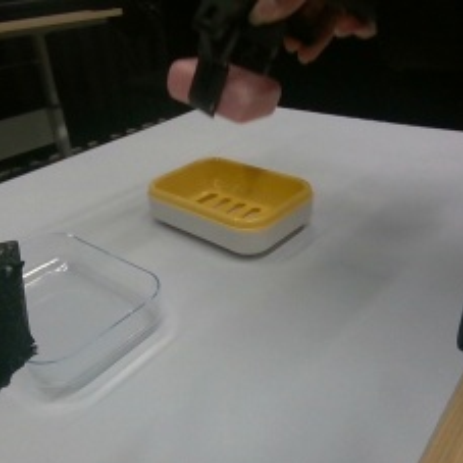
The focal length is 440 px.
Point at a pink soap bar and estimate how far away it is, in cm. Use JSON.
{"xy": [251, 90], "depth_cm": 32.1}
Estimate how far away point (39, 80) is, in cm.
190.9
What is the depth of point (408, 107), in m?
0.825
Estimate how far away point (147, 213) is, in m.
0.430
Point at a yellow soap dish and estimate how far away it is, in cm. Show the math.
Location: (235, 202)
Endpoints: (152, 185), (302, 224)
Apparent size = sqrt((302 - 152)^2 + (224 - 185)^2) = 155 px
Actual size ≈ 13.7 cm
Depth = focal length * actual size / apparent size = 440 * 13.7 / 155 = 38.9 cm
